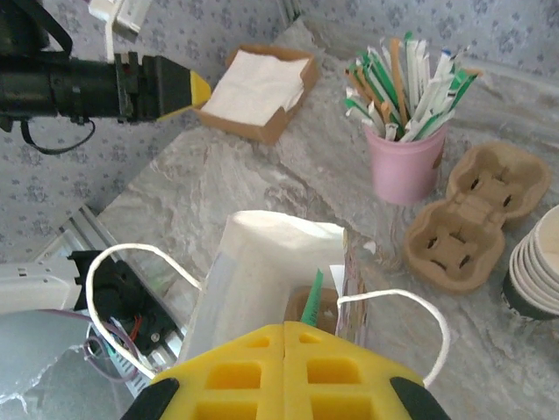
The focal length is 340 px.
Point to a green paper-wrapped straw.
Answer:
(311, 303)

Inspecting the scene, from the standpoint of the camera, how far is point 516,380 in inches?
16.00

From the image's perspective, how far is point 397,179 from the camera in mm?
500

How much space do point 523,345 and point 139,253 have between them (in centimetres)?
63.8

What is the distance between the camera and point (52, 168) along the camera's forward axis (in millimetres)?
705

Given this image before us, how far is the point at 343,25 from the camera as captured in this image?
32.50 inches

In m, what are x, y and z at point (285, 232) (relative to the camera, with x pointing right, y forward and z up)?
(0.006, 0.313, -0.020)

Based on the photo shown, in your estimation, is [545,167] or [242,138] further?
[242,138]

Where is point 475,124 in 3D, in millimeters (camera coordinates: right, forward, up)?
(338, 587, 148)

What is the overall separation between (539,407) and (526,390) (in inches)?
0.72

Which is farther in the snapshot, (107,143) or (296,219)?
(107,143)

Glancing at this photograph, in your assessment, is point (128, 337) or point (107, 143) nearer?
point (128, 337)

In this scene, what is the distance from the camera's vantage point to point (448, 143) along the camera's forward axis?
58.5 centimetres

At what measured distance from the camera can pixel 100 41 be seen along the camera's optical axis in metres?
0.655

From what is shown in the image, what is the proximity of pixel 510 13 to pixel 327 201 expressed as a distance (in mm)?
439

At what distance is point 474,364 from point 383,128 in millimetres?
320

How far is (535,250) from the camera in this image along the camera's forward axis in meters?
0.301

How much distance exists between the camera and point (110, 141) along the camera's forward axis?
766 mm
